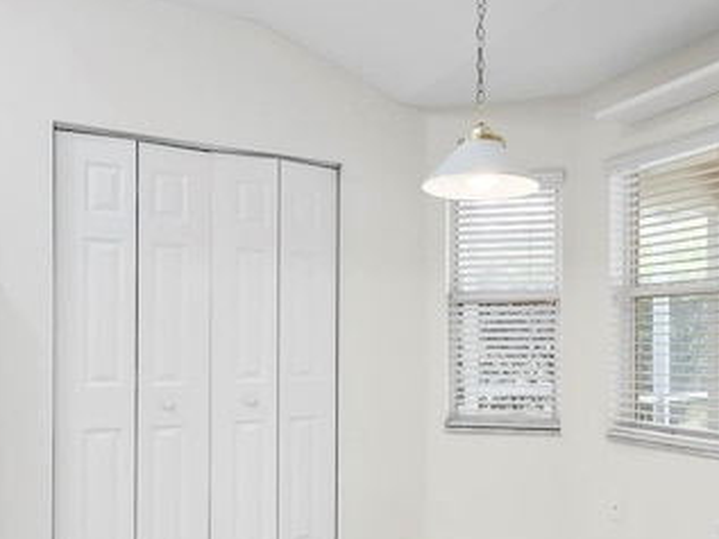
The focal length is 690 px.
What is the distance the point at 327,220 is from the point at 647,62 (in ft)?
5.74

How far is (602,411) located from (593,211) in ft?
3.39

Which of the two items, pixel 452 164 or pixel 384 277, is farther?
pixel 384 277

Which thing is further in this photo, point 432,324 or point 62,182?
point 432,324

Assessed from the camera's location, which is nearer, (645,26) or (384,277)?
(645,26)

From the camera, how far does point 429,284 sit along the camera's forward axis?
390cm

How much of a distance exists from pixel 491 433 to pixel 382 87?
6.48ft

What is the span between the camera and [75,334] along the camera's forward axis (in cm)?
317

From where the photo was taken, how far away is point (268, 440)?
3495 mm

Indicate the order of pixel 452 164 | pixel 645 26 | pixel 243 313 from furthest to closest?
1. pixel 243 313
2. pixel 645 26
3. pixel 452 164

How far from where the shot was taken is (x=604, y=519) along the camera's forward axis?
3293 mm

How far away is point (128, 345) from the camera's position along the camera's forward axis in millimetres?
3255

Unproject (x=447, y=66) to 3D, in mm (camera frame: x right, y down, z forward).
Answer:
(453, -989, 3540)

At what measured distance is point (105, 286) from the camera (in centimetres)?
324

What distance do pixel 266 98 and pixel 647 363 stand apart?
2.29 m

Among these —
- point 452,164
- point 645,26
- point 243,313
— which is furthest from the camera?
point 243,313

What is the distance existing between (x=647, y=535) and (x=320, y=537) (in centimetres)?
165

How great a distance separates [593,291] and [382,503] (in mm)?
1610

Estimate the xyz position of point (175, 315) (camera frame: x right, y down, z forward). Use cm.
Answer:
(-85, 23, 336)

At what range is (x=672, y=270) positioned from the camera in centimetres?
310

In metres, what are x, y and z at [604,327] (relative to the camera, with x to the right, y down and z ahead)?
(1.25, 0.30, 3.41)

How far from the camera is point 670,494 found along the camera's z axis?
2.95m

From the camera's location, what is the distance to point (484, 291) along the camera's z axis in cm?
382
